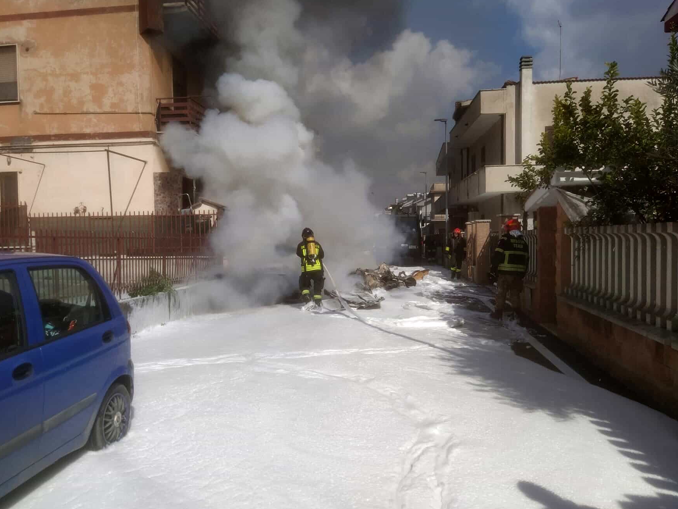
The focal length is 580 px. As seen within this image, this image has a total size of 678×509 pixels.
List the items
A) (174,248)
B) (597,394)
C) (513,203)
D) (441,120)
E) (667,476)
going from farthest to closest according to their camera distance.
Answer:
1. (441,120)
2. (513,203)
3. (174,248)
4. (597,394)
5. (667,476)

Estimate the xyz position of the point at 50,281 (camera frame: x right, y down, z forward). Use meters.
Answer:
(-1.83, 0.17, 3.61)

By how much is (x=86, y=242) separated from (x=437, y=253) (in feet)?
73.6

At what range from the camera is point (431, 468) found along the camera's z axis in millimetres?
3776

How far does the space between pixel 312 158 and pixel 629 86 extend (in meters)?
12.5

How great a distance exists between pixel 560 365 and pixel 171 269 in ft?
25.0

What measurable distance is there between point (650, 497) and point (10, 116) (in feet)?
59.1

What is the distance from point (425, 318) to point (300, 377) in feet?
14.0

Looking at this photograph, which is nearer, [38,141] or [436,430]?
[436,430]

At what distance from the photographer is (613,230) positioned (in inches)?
257

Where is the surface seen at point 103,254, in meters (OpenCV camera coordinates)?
(-4.56, 0.00, 11.04)

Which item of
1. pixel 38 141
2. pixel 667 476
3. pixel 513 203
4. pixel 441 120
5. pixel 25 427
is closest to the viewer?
pixel 25 427

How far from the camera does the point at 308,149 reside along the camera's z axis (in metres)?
15.1

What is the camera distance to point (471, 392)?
5.49 meters

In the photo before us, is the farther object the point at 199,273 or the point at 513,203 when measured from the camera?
the point at 513,203

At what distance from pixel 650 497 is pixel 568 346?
4837 millimetres

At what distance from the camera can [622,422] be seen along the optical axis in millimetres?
4711

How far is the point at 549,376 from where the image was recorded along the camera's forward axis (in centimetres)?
618

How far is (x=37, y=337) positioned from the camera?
3.22 meters

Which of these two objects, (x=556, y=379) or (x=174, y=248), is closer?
(x=556, y=379)

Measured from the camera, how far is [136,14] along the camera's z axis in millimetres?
15821

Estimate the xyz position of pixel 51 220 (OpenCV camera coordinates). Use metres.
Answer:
(-7.07, -0.83, 13.99)

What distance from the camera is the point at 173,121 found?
16.3 meters
